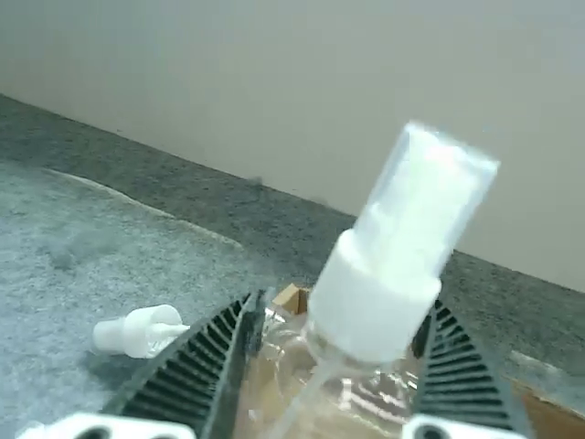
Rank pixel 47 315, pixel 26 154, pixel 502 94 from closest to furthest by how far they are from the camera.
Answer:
pixel 47 315 < pixel 502 94 < pixel 26 154

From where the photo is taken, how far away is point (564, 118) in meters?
0.27

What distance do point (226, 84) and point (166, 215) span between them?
131 mm

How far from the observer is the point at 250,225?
32.3cm

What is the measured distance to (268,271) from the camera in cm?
27.8

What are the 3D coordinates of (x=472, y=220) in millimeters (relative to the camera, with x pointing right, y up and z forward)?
(132, -1, 322)

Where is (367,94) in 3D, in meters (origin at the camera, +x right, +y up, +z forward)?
(0.050, 0.096, 0.317)

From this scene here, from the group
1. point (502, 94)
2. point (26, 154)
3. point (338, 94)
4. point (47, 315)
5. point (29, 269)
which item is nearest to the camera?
point (47, 315)

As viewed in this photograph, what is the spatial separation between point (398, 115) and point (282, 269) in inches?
5.74

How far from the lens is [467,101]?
29.0 cm

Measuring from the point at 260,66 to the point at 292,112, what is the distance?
0.05 meters

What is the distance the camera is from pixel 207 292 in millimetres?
252

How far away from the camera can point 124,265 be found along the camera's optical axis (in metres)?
0.26

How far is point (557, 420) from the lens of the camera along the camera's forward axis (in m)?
0.16

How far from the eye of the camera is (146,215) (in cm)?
31.5

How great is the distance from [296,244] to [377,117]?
11.7 cm

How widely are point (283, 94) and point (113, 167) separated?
0.553 ft

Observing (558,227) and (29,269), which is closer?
(29,269)

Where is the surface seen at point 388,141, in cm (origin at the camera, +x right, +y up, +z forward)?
(6.8, 6.2, 32.5)

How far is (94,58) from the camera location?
16.51 inches

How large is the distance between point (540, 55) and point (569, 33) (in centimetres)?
1.9

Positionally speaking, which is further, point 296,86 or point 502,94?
point 296,86

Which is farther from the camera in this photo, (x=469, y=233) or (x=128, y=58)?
(x=128, y=58)
